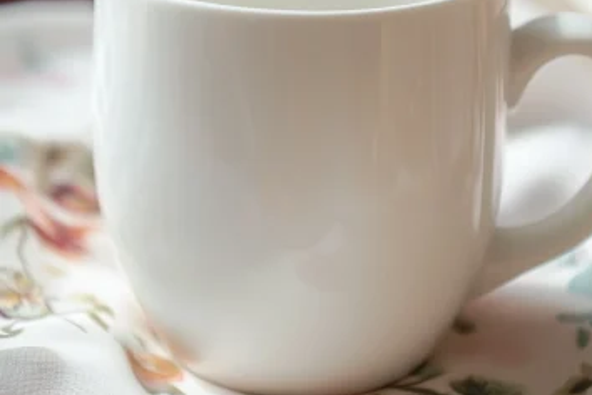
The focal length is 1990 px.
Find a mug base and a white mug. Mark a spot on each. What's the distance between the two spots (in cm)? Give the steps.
Mug base: at (305, 387), depth ≈ 41.7 cm
White mug: at (325, 133), depth ≈ 39.2 cm
Difference across the image ≈ 5.4 cm
Depth difference = 41.7 - 39.2 = 2.5 cm
Distance = √(difference across the image² + depth difference²) = √(5.4² + 2.5²) = 6.0 cm
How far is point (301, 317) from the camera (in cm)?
40.5
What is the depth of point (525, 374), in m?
0.436
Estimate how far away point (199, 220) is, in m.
0.401
